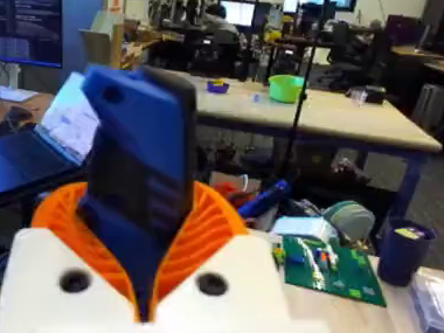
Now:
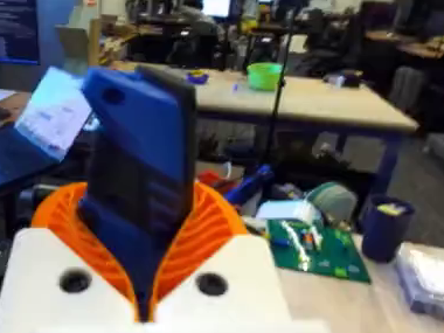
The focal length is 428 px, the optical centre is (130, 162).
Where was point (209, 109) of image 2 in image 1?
[228, 118]
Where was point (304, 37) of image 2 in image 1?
[328, 50]
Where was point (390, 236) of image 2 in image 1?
[408, 261]
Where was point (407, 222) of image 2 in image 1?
[425, 248]
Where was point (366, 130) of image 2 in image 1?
[387, 147]
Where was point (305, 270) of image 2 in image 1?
[319, 289]
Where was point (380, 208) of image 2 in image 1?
[398, 231]
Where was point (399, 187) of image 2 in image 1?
[420, 206]
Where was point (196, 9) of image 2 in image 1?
[219, 18]
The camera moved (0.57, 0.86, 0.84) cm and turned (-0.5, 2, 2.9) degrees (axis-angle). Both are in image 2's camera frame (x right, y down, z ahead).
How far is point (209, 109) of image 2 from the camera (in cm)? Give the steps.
Same point in image 1: (228, 118)
Lens distortion: small
With the camera's turn undone = (228, 118) rotated by (0.5, -2, -2.9) degrees = (210, 110)
Shift in x = 210 − 209 = 1 px, too small to triangulate
Depth ≈ 213.2 cm
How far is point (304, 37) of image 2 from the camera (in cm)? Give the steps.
Same point in image 1: (328, 50)
Lens distortion: small
With the camera's turn undone = (328, 50) rotated by (0.5, -2, -2.9) degrees = (305, 38)
Shift in x = 305 − 304 = 1 px, too small to triangulate
Depth ≈ 635.8 cm
